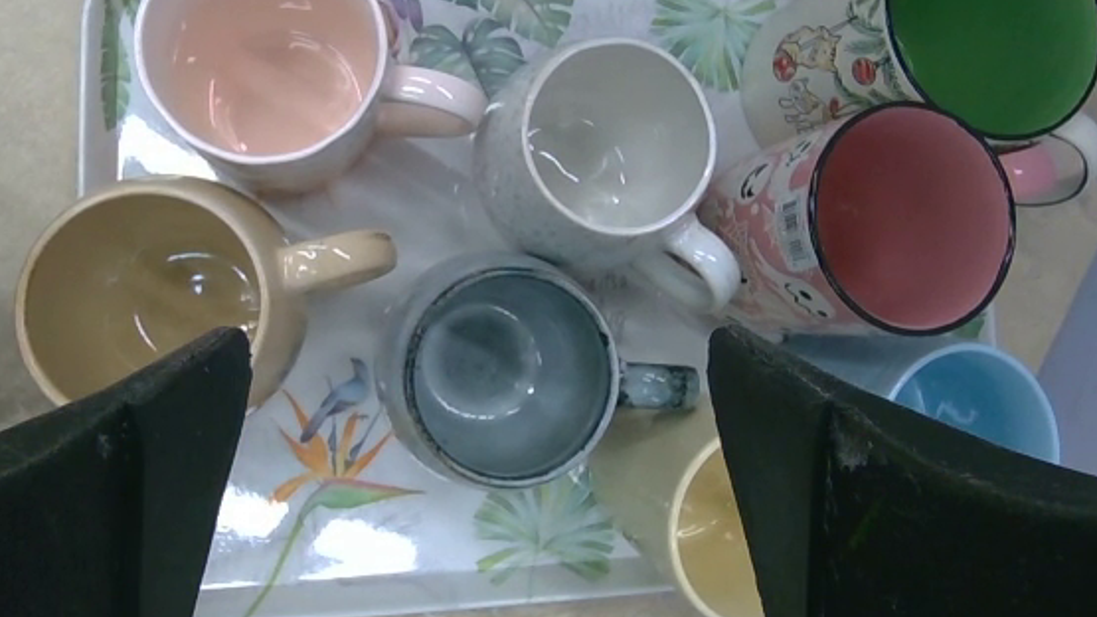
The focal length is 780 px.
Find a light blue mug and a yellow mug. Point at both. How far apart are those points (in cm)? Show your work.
Light blue mug: at (503, 376), depth: about 36.1 cm
Yellow mug: at (157, 262), depth: about 32.5 cm
Gap across the image: about 15.6 cm
Depth gap = 36.1 - 32.5 = 3.6 cm
Straight-line distance = sqrt(gap across the image^2 + depth gap^2) = sqrt(15.6^2 + 3.6^2) = 16.0 cm
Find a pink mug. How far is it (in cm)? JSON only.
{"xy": [868, 226], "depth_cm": 35.5}
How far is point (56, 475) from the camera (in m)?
0.083
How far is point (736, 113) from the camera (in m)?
0.400
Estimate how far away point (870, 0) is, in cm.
30.1
